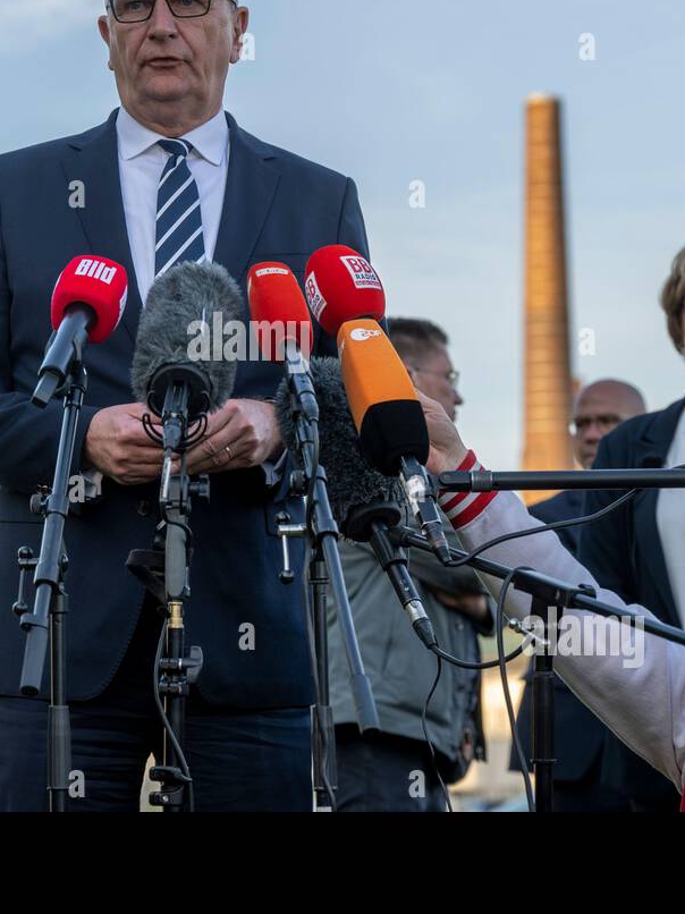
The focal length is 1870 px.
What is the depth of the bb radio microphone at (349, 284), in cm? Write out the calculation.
Edges: (332, 244), (332, 336)
True span parallel to the image plane ≈ 16.4 cm
Apparent span = 336 − 244 = 92 px
Depth = focal length × true span ÷ apparent span = 1870 × 16.4 ÷ 92 = 333.3 cm
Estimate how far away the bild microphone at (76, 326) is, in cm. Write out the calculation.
Edges: (77, 255), (49, 403)
True span parallel to the image plane ≈ 25.8 cm
Apparent span = √((77 − 49)² + (403 − 255)²) = 151 px
Depth = focal length × true span ÷ apparent span = 1870 × 25.8 ÷ 151 = 319.5 cm
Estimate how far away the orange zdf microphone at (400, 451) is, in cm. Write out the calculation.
Edges: (377, 322), (442, 561)
True span parallel to the image plane ≈ 38.9 cm
Apparent span = √((442 − 377)² + (561 − 322)²) = 248 px
Depth = focal length × true span ÷ apparent span = 1870 × 38.9 ÷ 248 = 293.3 cm
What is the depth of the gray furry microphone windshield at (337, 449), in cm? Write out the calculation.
Edges: (313, 357), (383, 500)
True span parallel to the image plane ≈ 27.7 cm
Apparent span = √((383 − 313)² + (500 − 357)²) = 159 px
Depth = focal length × true span ÷ apparent span = 1870 × 27.7 ÷ 159 = 325.8 cm
